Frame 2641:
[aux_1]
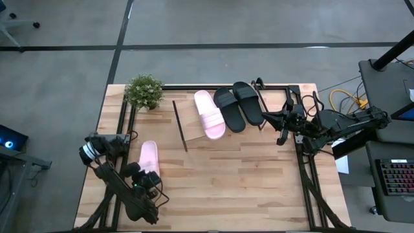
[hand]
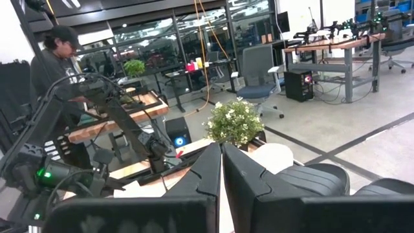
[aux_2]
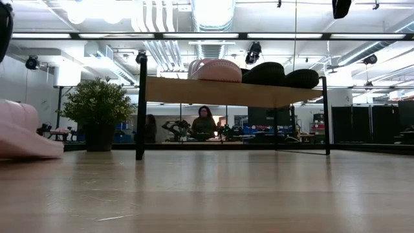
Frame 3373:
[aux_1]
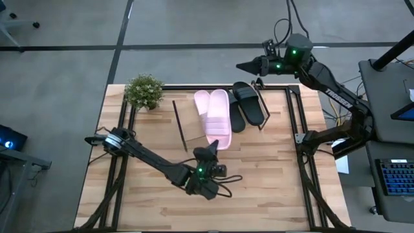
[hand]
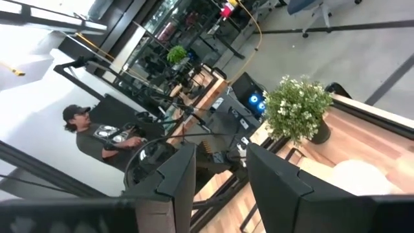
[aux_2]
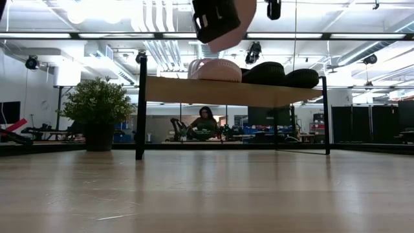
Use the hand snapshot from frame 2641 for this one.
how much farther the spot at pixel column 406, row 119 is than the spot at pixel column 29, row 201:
1.9 m
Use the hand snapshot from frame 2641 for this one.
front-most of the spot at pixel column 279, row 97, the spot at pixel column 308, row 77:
The spot at pixel column 308, row 77
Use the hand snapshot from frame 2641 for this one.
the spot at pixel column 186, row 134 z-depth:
2.2 m
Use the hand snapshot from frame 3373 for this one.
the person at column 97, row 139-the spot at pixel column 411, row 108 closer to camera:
The spot at pixel column 411, row 108
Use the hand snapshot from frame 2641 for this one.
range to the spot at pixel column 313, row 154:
2.1 m
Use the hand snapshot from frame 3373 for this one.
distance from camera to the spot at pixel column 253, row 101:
2.1 m
